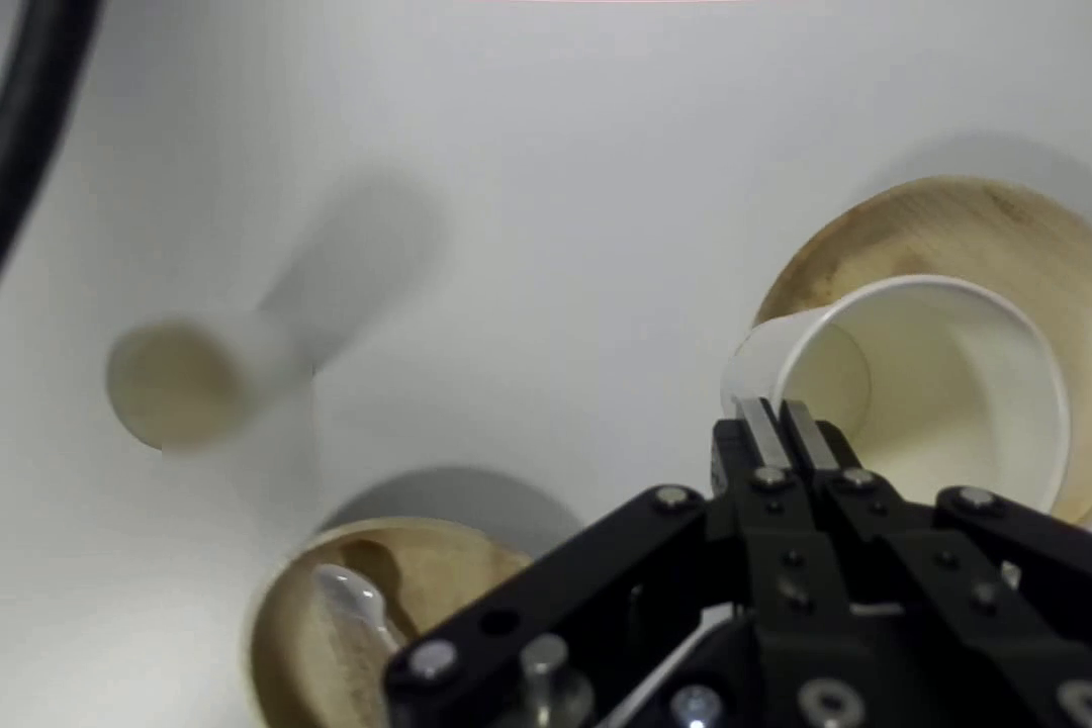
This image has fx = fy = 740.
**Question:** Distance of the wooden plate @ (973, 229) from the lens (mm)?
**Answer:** Maybe 446 millimetres.

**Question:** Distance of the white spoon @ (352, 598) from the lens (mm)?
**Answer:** Maybe 503 millimetres.

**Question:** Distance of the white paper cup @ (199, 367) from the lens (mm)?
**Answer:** Maybe 401 millimetres.

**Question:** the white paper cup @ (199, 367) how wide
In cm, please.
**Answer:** roughly 6.7 centimetres

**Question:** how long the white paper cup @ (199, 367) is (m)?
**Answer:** Roughly 0.111 metres.

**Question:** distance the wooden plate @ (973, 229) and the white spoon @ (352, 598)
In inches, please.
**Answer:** Best guess: 18.4 inches.

